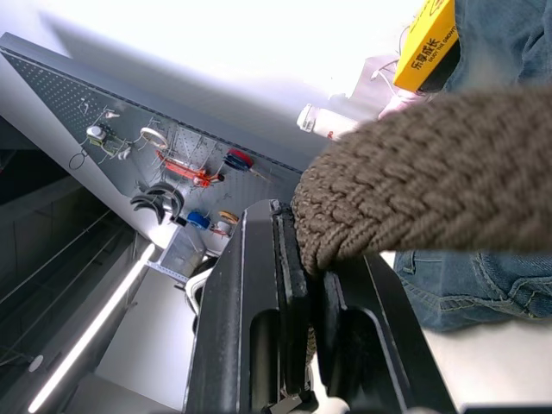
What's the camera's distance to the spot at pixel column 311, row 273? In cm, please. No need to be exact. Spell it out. six centimetres
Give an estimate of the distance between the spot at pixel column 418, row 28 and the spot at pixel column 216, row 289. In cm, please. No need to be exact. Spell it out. sixty centimetres
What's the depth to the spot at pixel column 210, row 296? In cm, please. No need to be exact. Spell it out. six centimetres
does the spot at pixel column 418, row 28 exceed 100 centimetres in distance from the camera nope
